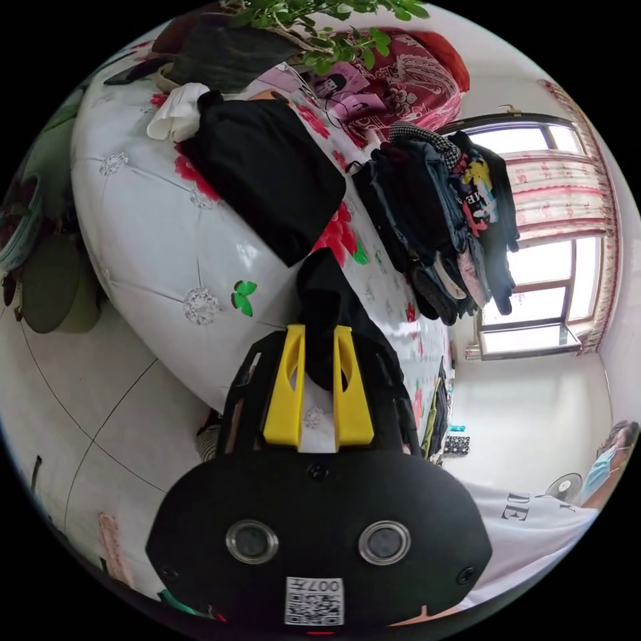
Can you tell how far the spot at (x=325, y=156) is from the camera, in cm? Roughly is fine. Somewhere near 26 cm.
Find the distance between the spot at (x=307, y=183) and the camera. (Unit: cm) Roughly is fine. I'd say 23 cm.
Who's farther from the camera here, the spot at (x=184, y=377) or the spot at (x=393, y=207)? The spot at (x=393, y=207) is deeper.
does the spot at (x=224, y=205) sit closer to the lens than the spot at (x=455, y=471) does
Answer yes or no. Yes
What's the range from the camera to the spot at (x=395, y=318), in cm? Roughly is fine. About 49 cm from the camera.
